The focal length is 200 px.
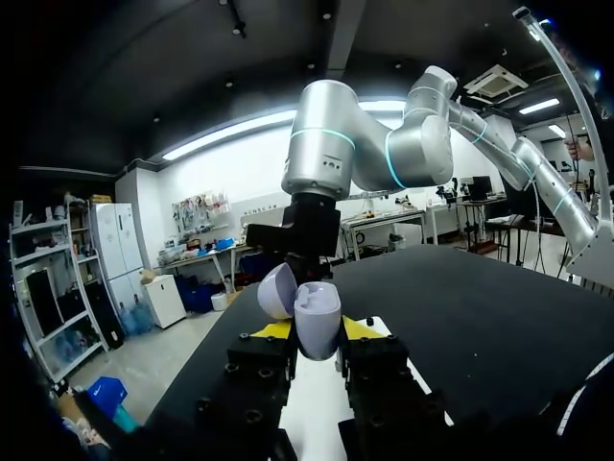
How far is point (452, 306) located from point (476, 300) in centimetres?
5.0

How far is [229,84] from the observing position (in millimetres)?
2038

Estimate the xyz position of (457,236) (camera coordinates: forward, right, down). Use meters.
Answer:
(3.296, 2.642, -0.096)

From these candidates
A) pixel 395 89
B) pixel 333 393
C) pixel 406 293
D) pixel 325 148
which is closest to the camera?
pixel 333 393

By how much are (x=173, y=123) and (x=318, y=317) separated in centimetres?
370.9

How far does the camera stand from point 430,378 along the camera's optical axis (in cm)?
15.7

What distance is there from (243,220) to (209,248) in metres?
0.706

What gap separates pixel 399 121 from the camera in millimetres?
3047

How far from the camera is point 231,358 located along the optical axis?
0.070m

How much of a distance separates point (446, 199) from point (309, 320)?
10.691 feet

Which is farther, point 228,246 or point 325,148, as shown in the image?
point 228,246

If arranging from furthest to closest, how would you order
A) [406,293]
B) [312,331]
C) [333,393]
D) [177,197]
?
1. [177,197]
2. [406,293]
3. [333,393]
4. [312,331]

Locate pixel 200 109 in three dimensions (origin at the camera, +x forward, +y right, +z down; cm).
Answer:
(223.6, -186.2, -204.3)

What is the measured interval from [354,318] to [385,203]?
8.534ft

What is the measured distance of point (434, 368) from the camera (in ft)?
0.556

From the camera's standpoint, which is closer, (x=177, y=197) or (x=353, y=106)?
(x=353, y=106)

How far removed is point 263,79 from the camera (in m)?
2.177

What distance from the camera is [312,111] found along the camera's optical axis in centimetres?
24.0

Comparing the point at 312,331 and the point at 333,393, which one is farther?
the point at 333,393

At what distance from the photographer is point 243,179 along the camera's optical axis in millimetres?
2990

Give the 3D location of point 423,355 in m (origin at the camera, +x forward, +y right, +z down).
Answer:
(0.196, 0.125, 0.139)

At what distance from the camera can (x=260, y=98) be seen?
2424 millimetres

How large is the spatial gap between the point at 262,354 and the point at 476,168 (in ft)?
15.518
